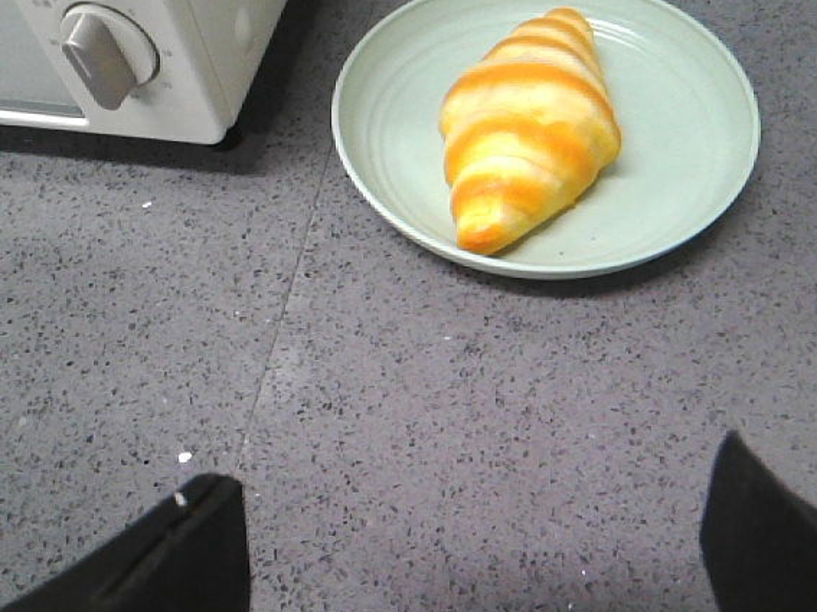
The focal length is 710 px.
How far does the white appliance seen at column 154, row 68 sit from the gripper fingertips? Round it. Reply in plain English.
The white appliance seen at column 154, row 68 is located 0.25 meters from the end effector's fingertips.
